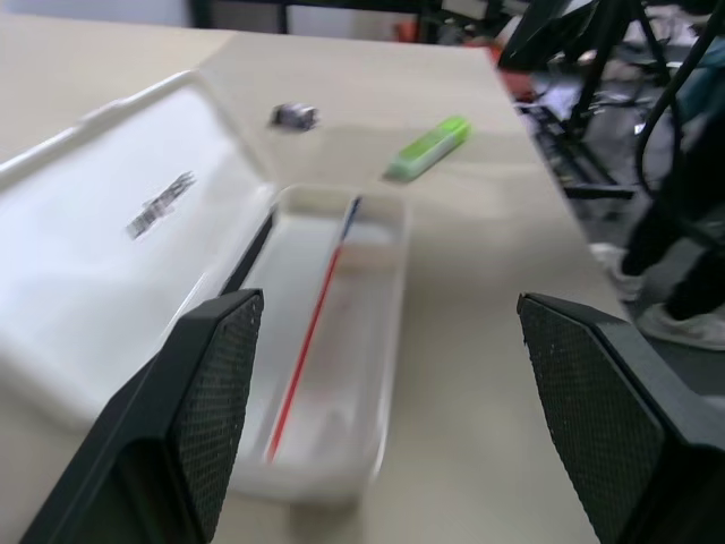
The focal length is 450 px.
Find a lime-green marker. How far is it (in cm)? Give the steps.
Position in the image: (429, 146)
Endpoints: (418, 139), (436, 163)
Size in the image = √((436 − 418)² + (163 − 139)²) = 30 px
Actual size ≈ 2.5 cm
Depth = focal length × actual size / size in the image = 450 × 2.5 / 30 = 37.5 cm
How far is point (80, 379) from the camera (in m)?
0.148
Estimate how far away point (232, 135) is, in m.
0.268
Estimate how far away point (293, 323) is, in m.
0.220
